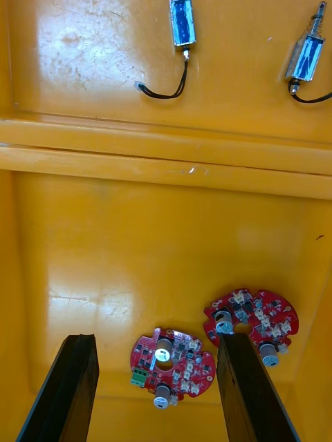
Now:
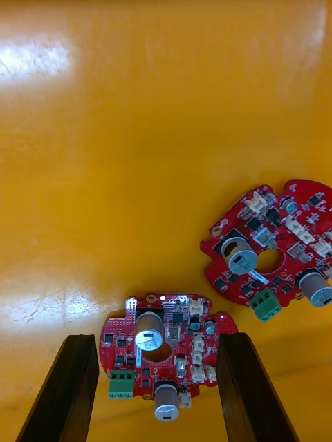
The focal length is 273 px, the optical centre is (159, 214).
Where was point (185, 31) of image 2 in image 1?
[219, 206]
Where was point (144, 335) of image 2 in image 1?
[160, 351]
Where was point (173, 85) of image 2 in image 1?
[207, 228]
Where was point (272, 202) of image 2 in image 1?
[249, 298]
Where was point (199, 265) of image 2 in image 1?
[201, 320]
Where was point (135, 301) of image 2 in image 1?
[159, 330]
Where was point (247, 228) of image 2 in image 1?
[232, 308]
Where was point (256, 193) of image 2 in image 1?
[240, 291]
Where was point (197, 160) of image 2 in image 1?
[212, 265]
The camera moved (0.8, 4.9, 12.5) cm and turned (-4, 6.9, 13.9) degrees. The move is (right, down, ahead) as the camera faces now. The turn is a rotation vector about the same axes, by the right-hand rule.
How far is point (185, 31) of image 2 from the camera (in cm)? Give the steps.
Same point in image 1: (219, 206)
Lens distortion: small
With the camera's turn undone = (219, 206) rotated by (4, -6.9, -13.9) degrees = (180, 177)
Disparity in y = 177 - 31 = 146 px
Pixels from centre = 177 - 214 = -37 px
Depth = (focal length · move down - pixels from centre · move ahead) / disparity = (273 · 4.9 - (-37) · 12.5) / 146 = (1337.7 - (-462.5)) / 146 = 1800.2 / 146 = 12.3 cm
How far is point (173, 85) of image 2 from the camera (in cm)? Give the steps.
Same point in image 1: (207, 228)
Lens distortion: small
With the camera's turn undone = (207, 228) rotated by (4, -6.9, -13.9) degrees = (174, 201)
Disparity in y = 201 - 85 = 116 px
Pixels from centre = 201 - 214 = -13 px
Depth = (focal length · move down - pixels from centre · move ahead) / disparity = (273 · 4.9 - (-13) · 12.5) / 116 = (1337.7 - (-162.5)) / 116 = 1500.2 / 116 = 12.9 cm
